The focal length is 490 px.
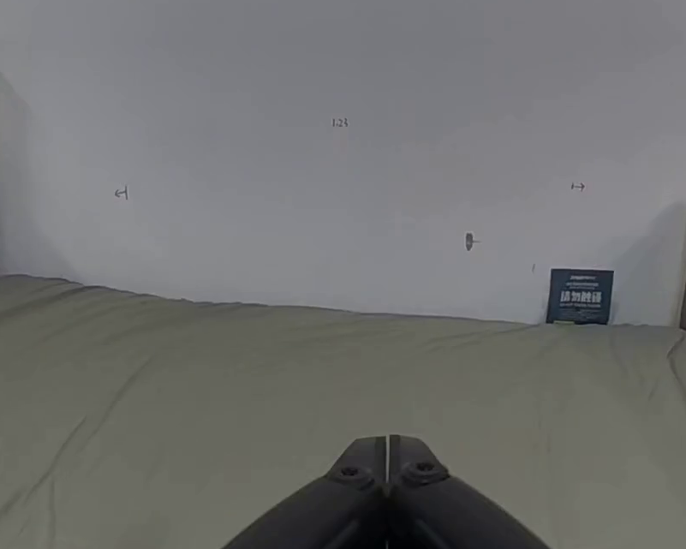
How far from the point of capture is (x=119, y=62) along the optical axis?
4.034 feet

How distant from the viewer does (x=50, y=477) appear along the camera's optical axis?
526 millimetres

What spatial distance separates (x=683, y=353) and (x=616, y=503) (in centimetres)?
52.9

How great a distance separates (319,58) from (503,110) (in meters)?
0.48

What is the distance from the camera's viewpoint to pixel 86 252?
139.5 centimetres

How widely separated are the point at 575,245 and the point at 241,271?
0.89 metres

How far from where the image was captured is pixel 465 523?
7.6cm

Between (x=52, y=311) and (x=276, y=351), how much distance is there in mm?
609

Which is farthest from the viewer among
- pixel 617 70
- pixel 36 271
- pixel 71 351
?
pixel 36 271

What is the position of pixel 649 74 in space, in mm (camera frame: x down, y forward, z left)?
(-501, 1000, -775)

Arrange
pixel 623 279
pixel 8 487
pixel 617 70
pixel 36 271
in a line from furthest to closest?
1. pixel 36 271
2. pixel 623 279
3. pixel 617 70
4. pixel 8 487

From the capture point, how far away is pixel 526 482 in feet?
1.82

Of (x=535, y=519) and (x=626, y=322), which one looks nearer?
(x=535, y=519)

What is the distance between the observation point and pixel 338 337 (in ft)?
3.37

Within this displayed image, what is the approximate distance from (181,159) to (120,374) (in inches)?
26.35

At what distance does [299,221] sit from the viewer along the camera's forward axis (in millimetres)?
1252

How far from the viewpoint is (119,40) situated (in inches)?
47.77

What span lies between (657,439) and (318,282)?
2.937ft

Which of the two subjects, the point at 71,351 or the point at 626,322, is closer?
the point at 71,351

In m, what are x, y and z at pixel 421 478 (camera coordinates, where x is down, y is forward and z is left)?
(0.041, 0.092, -0.015)

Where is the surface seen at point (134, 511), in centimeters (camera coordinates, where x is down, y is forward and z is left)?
(27.7, 49.7, 24.6)

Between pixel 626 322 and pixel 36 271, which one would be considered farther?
pixel 36 271

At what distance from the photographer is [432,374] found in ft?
2.82
